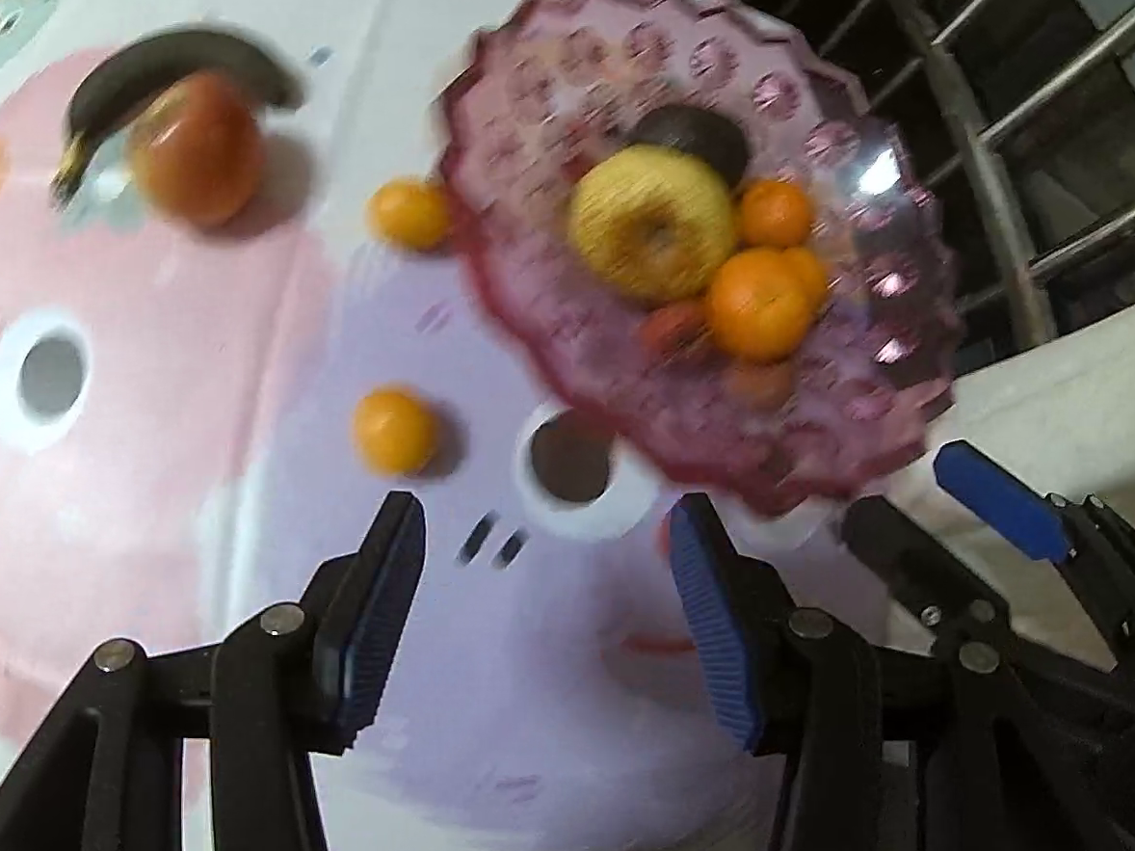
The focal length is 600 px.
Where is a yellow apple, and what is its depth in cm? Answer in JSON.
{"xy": [654, 222], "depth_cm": 22.8}
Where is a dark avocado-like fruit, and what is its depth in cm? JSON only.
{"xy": [702, 140], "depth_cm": 25.8}
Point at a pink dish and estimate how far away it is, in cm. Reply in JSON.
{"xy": [881, 400], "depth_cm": 24.6}
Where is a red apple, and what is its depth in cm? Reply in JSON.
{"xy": [201, 154], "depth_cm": 20.5}
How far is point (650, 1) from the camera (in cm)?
27.3
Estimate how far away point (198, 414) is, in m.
0.22
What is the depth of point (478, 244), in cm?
19.8
